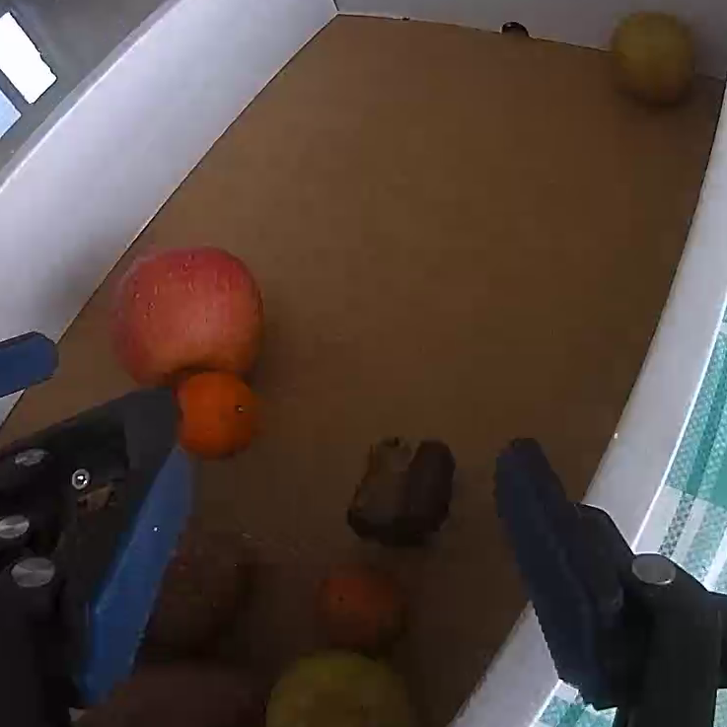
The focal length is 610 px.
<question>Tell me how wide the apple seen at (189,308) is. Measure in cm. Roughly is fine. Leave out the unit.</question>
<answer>6</answer>
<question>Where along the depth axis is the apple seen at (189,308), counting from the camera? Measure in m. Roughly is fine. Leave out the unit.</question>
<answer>0.23</answer>
